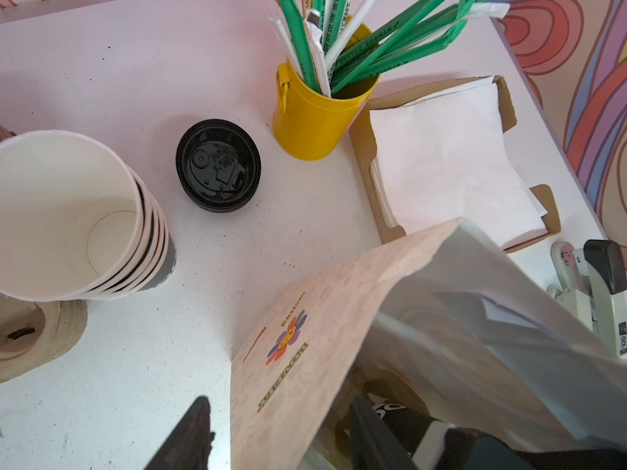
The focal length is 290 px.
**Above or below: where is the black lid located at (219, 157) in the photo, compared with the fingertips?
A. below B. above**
B. above

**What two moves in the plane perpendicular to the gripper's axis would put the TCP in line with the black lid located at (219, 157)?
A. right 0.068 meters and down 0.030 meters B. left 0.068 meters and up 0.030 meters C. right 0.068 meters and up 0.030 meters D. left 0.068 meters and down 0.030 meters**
B. left 0.068 meters and up 0.030 meters

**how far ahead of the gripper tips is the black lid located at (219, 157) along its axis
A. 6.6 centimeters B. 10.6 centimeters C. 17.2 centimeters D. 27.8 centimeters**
D. 27.8 centimeters

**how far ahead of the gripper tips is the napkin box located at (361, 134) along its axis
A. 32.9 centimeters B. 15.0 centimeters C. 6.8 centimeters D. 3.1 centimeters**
A. 32.9 centimeters

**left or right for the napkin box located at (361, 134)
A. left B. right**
B. right

